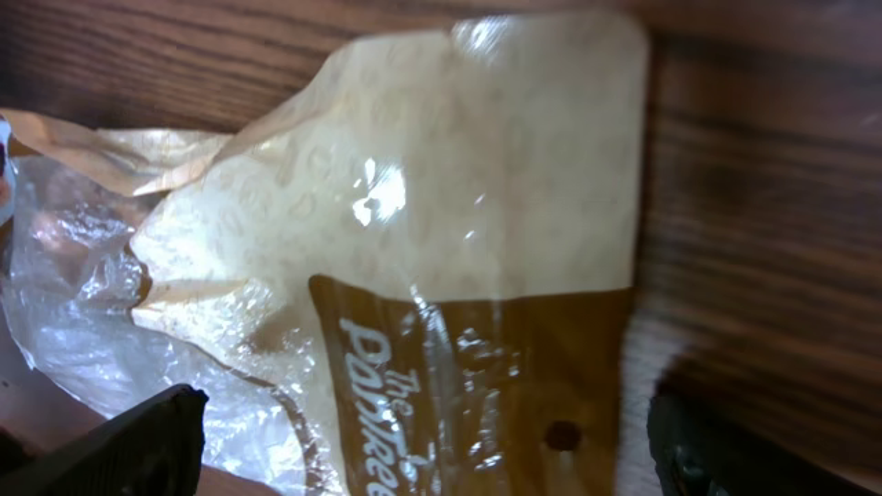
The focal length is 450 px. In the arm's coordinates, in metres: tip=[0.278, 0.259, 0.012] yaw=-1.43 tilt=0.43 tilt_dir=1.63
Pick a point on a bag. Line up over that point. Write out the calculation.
Bag: at (455, 207)
Spot straight below the gripper: (436, 410)
Error right in the image: about 0.005 m
Error up in the image: about 0.047 m
Image right, in the arm's axes = (cos(yaw), sin(yaw)) = (cos(-1.43), sin(-1.43)) = (0.140, -0.990)
Image up, in the arm's axes = (-sin(yaw), cos(yaw)) = (0.990, 0.140)
Move = error right * image right + error up * image up = 0.005 * (0.140, -0.990) + 0.047 * (0.990, 0.140) = (0.047, 0.002) m
Target = tip + move = (0.278, 0.259) + (0.047, 0.002) = (0.325, 0.261) m
Length of the move = sqrt(0.047^2 + 0.002^2) = 0.047 m
Lined up before the move (within 0.02 m)? 0.047 >= 0.02, so no
